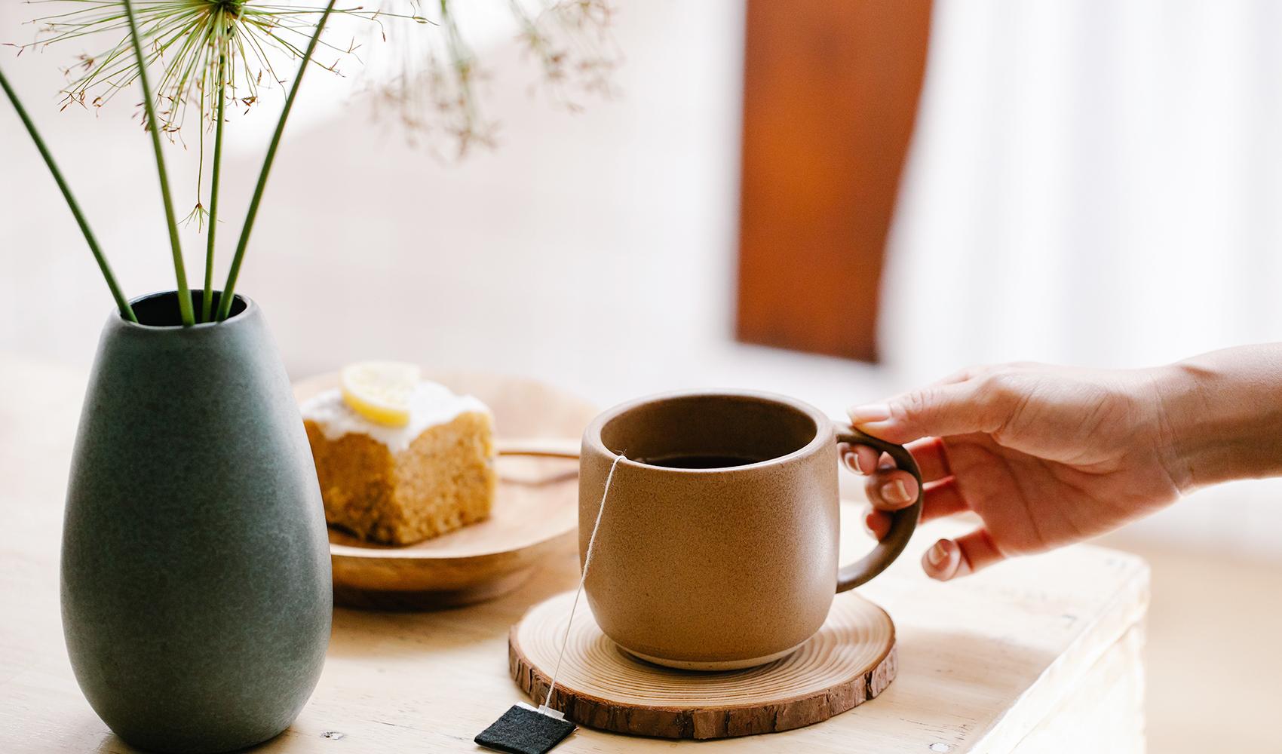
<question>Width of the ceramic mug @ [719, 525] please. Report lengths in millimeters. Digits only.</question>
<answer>117</answer>
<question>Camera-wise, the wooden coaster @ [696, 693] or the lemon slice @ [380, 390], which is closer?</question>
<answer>wooden coaster</answer>
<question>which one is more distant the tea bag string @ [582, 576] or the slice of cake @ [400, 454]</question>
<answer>slice of cake</answer>
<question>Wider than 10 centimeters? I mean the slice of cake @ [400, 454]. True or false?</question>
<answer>False.</answer>
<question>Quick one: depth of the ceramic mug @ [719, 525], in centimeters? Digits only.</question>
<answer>64.8</answer>
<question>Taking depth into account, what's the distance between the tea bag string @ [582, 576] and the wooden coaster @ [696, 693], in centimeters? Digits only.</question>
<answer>6.0</answer>
